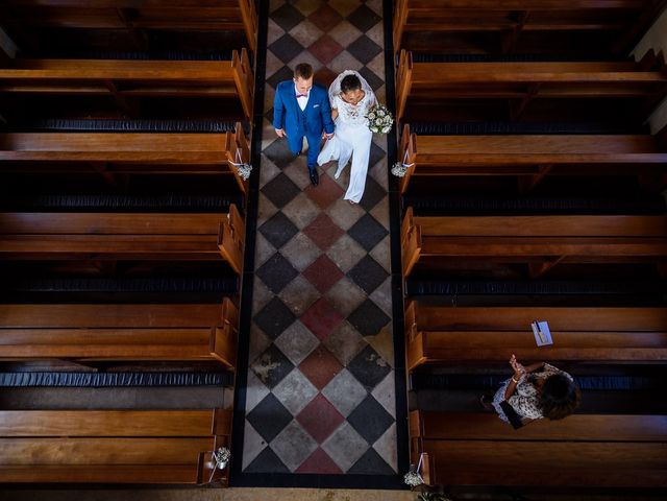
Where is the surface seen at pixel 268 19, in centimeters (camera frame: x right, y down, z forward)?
(-70, -249, 478)

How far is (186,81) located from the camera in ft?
11.9

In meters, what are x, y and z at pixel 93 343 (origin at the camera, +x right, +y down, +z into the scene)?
(-1.57, 0.61, 2.90)

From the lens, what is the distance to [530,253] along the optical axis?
2852mm

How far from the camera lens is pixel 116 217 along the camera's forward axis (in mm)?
3164

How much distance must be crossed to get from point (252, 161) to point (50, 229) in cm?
175

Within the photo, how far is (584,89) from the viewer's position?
352 cm

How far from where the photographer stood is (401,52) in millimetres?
3859

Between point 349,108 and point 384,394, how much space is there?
2.18 m

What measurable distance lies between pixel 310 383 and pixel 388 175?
1.98 metres

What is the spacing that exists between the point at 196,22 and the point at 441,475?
13.3ft

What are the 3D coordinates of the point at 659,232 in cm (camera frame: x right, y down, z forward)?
(229, -13, 312)

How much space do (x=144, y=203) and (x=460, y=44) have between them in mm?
3205

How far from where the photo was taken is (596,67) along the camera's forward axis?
3.70m

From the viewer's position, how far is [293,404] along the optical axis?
3443 mm

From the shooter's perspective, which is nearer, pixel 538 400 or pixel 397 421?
pixel 538 400

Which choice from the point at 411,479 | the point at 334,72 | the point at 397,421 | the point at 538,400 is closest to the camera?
the point at 538,400

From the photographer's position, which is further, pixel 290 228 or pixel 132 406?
pixel 290 228

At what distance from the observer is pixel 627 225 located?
10.3 feet

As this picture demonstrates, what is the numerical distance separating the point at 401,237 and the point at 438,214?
0.40 meters

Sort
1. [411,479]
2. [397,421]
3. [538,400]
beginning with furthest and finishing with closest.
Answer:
[397,421], [411,479], [538,400]

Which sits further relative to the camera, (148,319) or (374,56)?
(374,56)

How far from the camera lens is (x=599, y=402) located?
10.8 feet
